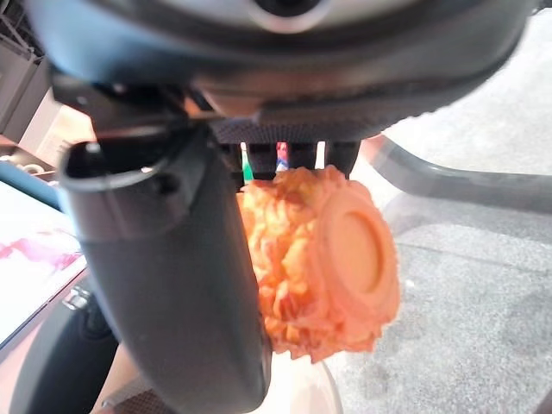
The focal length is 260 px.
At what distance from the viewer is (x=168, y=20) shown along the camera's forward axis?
0.04 metres

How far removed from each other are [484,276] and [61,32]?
1.638ft

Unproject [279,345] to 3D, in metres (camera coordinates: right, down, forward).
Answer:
(0.002, 0.043, 0.086)

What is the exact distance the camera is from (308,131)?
69 millimetres

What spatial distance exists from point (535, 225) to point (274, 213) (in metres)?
0.46

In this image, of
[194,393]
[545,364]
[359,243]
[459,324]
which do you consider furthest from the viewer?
[459,324]

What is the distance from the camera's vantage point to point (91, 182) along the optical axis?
0.04 meters

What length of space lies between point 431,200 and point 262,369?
21.92 inches

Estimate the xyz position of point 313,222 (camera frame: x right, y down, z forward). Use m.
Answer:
(0.013, 0.002, 0.086)

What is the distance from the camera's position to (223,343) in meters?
0.06

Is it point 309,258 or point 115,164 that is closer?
point 115,164

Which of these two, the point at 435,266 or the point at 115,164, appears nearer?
the point at 115,164

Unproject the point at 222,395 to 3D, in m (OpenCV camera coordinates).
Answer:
(-0.014, 0.049, 0.071)

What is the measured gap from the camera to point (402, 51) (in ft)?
0.15

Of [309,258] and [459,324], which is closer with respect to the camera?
[309,258]

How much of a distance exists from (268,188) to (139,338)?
0.06 meters

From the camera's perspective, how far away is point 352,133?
0.07m

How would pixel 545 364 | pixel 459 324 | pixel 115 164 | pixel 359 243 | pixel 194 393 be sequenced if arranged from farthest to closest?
1. pixel 459 324
2. pixel 545 364
3. pixel 359 243
4. pixel 194 393
5. pixel 115 164

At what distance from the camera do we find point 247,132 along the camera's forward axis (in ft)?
0.22

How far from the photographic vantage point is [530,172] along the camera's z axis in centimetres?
41.6

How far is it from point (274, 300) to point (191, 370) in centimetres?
3.0

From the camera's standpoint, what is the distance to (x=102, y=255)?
0.145 ft

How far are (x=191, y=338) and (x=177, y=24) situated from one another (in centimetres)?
5.9
